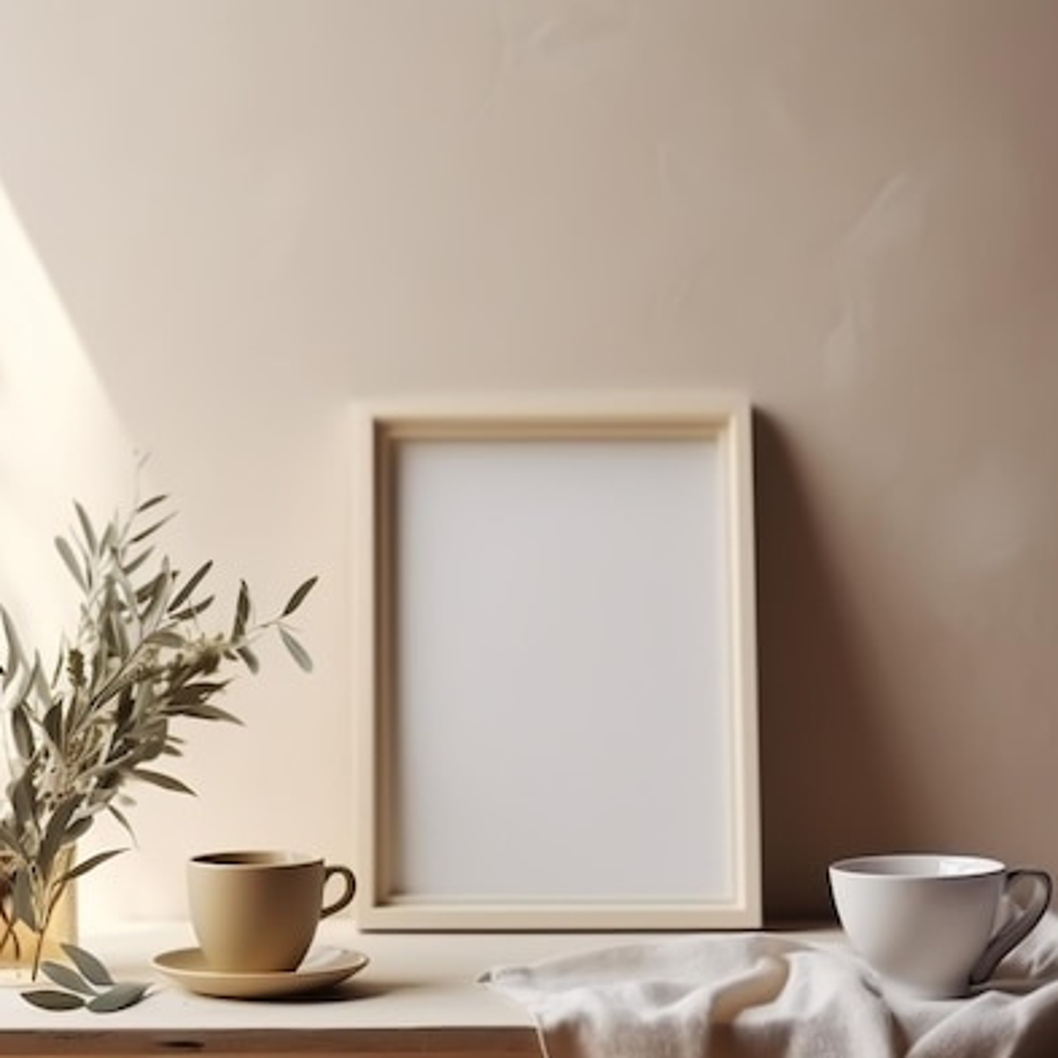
<question>I need the actual distance from the white mug near column 932, row 916 to the ceramic saucer near column 262, row 981, not the on-screen one. I need it in m.</question>
<answer>0.42</answer>
<question>Figure out the length of the white mug. I need it in m.</question>
<answer>0.13</answer>
<question>Measure longest side of the ceramic saucer. I need it in m.</question>
<answer>0.13</answer>
